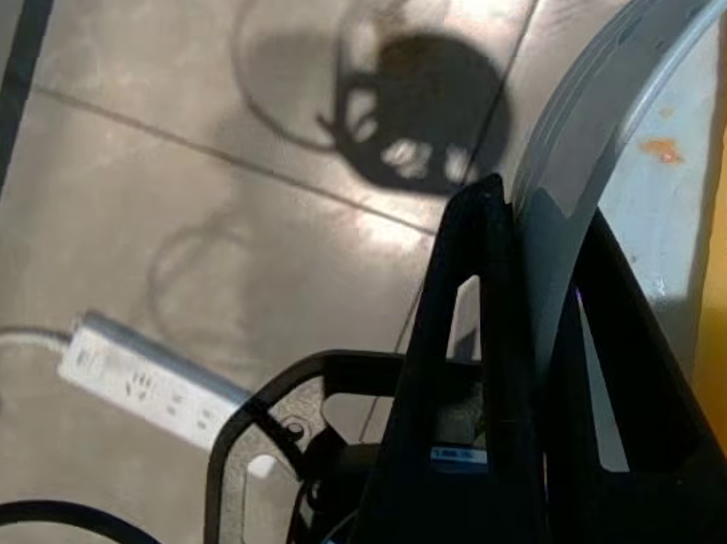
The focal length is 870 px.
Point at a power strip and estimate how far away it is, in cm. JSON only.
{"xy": [120, 367], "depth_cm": 75.9}
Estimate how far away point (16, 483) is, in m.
0.82
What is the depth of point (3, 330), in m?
0.78
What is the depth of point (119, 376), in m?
0.76
